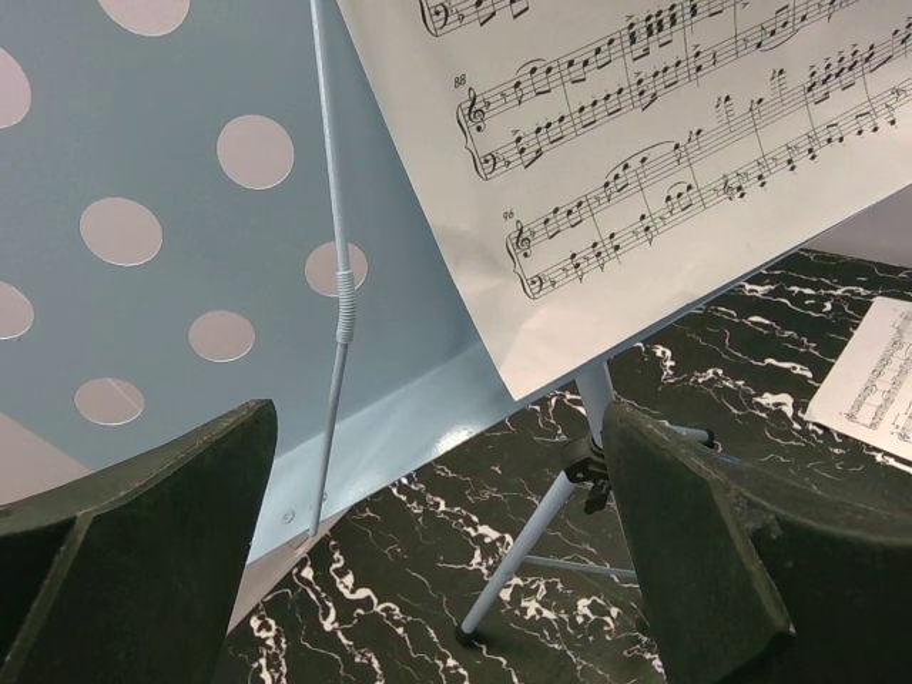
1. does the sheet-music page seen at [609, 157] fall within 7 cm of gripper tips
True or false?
False.
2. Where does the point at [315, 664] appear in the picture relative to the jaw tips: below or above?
Below.
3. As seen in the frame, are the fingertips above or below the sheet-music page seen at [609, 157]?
Below.
